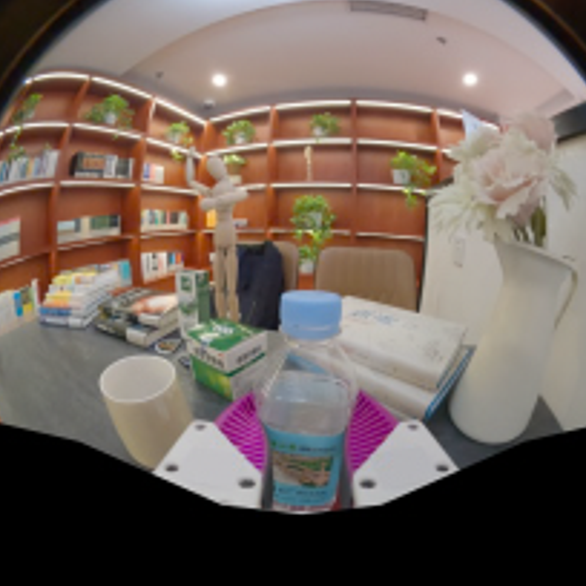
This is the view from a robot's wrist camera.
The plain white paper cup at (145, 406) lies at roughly 152 millimetres from the camera.
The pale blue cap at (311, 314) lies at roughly 98 millimetres from the camera.
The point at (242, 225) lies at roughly 2453 millimetres from the camera.
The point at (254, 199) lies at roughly 2388 millimetres from the camera.
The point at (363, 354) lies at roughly 277 millimetres from the camera.
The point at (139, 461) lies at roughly 161 millimetres from the camera.
